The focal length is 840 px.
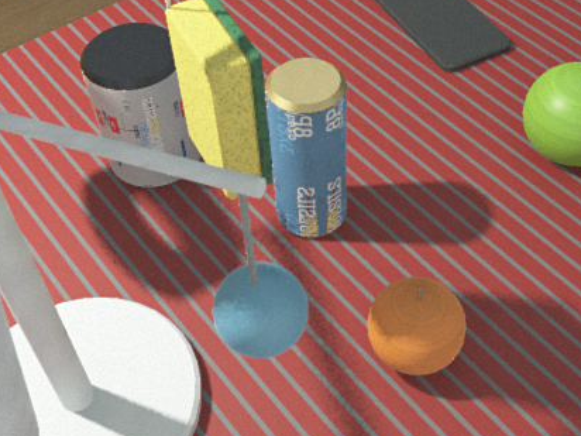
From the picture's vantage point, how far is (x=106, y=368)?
1.816 ft

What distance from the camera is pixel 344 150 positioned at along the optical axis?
1.906 feet

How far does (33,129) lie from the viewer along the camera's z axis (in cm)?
32.4

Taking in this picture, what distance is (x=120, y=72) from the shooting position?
1.950 ft

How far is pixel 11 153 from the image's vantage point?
0.70 meters

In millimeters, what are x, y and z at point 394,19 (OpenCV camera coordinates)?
(98, -188, 792)

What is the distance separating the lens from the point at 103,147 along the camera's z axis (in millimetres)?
311

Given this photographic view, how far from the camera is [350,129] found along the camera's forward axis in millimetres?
705

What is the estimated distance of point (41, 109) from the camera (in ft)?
2.42

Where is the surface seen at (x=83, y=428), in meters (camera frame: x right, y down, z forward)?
(-0.127, 0.129, 0.528)

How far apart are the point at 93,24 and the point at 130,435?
43.8 cm

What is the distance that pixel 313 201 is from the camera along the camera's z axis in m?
0.60

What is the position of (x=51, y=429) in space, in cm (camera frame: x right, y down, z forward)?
(-14.7, 13.0, 52.8)
